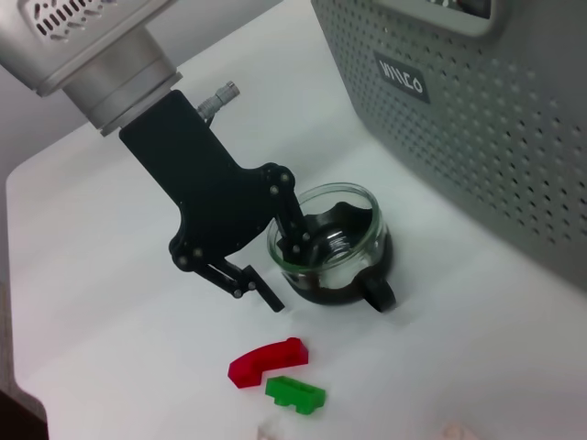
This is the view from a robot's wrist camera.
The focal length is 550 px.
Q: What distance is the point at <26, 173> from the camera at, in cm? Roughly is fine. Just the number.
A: 71
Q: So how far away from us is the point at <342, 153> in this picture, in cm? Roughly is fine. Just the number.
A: 48
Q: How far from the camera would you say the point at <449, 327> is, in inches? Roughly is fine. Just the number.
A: 13
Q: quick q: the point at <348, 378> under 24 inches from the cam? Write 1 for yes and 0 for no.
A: 1
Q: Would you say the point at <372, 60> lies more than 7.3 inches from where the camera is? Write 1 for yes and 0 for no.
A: 1
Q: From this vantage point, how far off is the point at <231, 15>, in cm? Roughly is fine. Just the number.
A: 81
